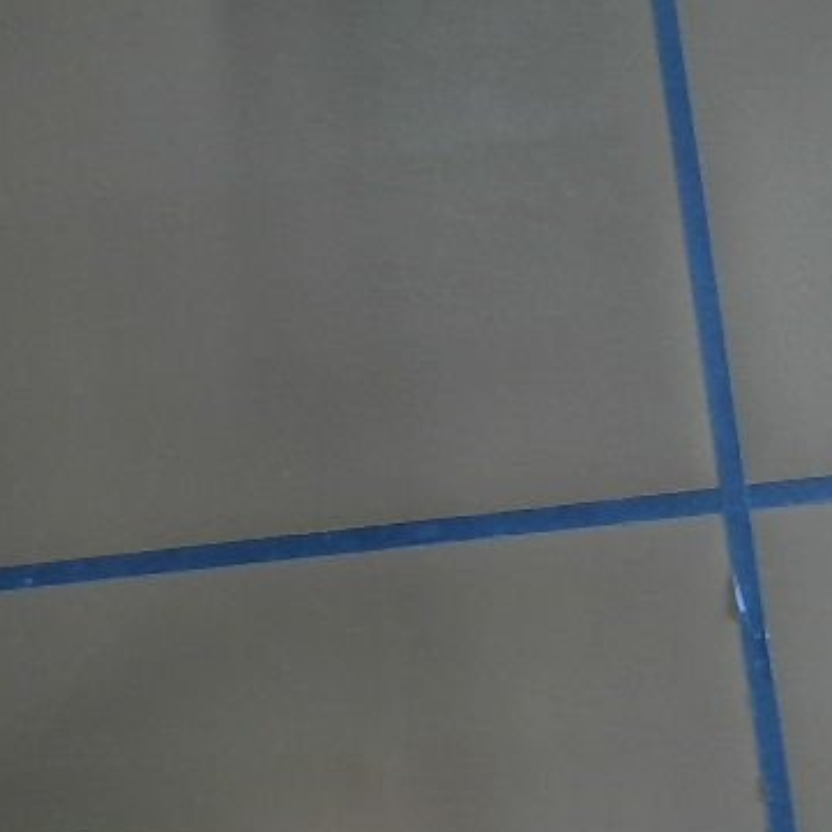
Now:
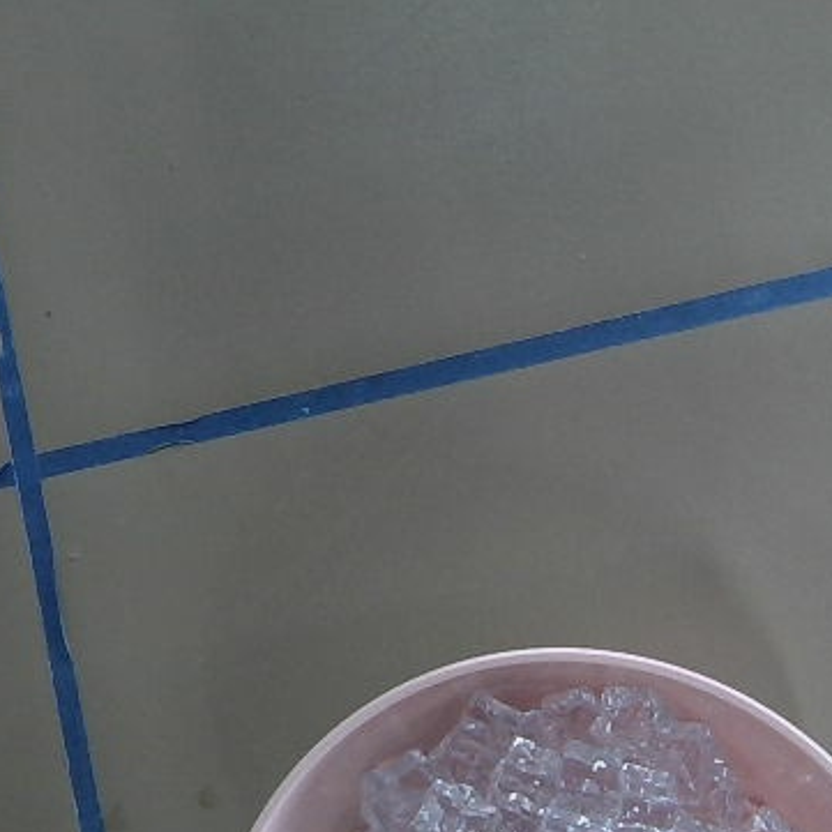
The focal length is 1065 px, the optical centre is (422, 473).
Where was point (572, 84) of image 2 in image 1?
[296, 324]
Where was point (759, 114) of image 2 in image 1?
[449, 371]
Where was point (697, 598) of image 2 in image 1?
[345, 795]
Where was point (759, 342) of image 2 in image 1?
[426, 570]
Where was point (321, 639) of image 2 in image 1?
[11, 793]
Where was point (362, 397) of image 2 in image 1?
[80, 576]
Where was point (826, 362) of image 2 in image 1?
[480, 596]
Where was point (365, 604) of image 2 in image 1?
[54, 765]
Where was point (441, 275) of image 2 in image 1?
[163, 476]
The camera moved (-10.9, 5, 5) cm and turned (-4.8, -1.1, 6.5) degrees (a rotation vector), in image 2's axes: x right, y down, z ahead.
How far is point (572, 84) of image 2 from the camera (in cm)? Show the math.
Same point in image 1: (296, 324)
Lens distortion: small
Corrected for the turn = (296, 324) rotated by (4.8, 1.1, -6.5) degrees = (294, 247)
Parallax in x = 294 − 572 = -278 px
Pixels from centre = 294 − 422 = -128 px
Depth = (focal length × move right − pixels from centre × move ahead) / parallax = (1065 × (-10.9) − (-128) × 5) / (-278) = (-11608.5 − (-640)) / (-278) = -10968.5 / (-278) = 39.5 cm
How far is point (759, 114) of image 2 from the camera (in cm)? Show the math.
Same point in image 1: (449, 371)
Lens distortion: small
Corrected for the turn = (449, 371) rotated by (4.8, 1.1, -6.5) degrees = (453, 277)
Parallax in x = 453 − 759 = -306 px
Pixels from centre = 453 − 422 = 31 px
Depth = (focal length × move right − pixels from centre × move ahead) / parallax = (1065 × (-10.9) − 31 × 5) / (-306) = (-11608.5 − 155) / (-306) = -11763.5 / (-306) = 38.4 cm
